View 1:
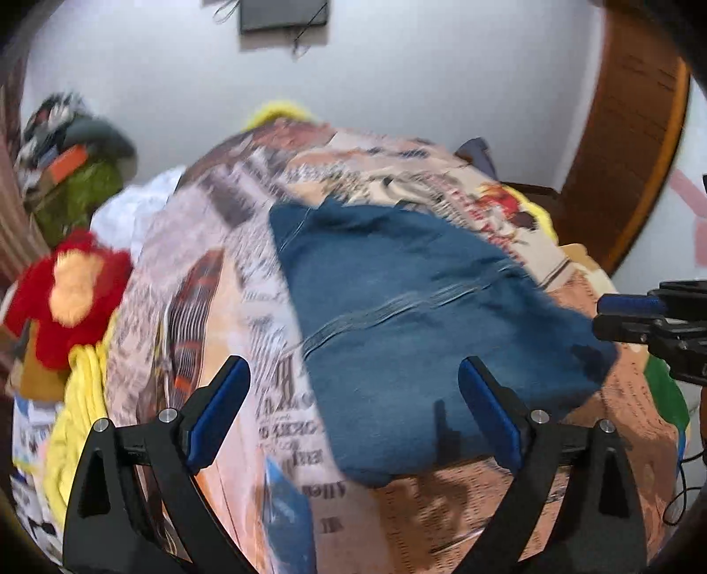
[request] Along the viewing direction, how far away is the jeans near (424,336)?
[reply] 192 mm.
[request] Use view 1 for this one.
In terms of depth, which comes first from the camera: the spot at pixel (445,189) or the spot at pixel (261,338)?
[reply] The spot at pixel (261,338).
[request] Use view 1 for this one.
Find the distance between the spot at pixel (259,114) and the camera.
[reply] 1111 mm.
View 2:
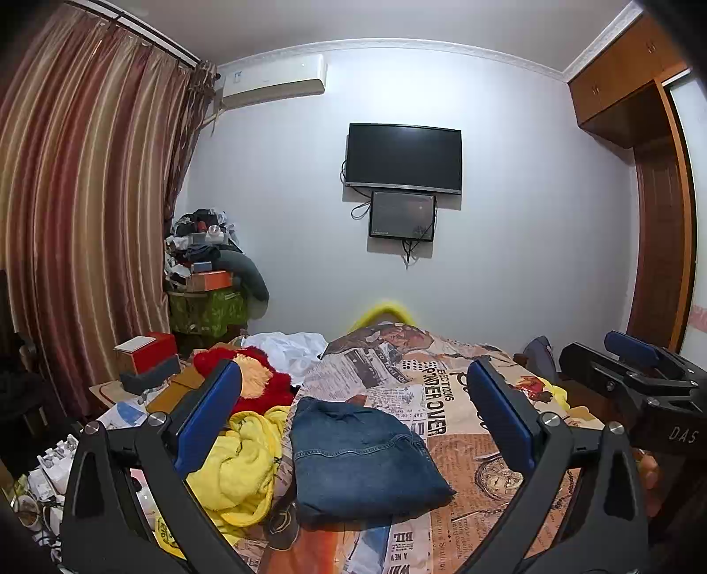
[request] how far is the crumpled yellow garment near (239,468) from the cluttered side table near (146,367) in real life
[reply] 795 mm.
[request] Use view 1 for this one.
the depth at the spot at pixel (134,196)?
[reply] 558 mm.
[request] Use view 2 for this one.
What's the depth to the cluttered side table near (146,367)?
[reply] 816 mm.
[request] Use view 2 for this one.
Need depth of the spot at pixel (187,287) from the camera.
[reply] 1390 mm.
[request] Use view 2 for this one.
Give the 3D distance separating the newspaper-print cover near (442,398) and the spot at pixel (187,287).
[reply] 1459 mm.
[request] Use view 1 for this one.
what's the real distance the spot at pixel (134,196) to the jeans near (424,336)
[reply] 830 mm.
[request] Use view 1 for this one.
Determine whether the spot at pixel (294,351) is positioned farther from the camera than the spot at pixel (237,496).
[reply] Yes.
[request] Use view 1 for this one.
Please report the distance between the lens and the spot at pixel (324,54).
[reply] 939 mm.
